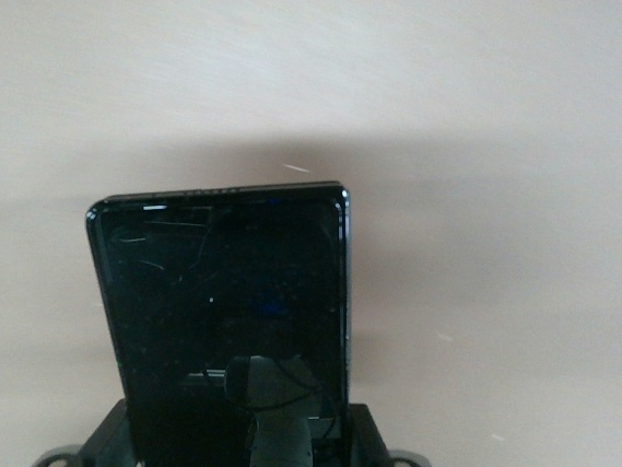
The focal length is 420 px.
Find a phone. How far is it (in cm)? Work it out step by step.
Position in the image: (214, 278)
Edge pixels: (115, 352), (348, 352)
Apparent size = 348 - 115 = 233 px
Actual size: about 6.9 cm
Depth = focal length * actual size / apparent size = 420 * 6.9 / 233 = 12.4 cm
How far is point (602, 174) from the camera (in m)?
0.181
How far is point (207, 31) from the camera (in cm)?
16.9
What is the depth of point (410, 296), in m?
0.201
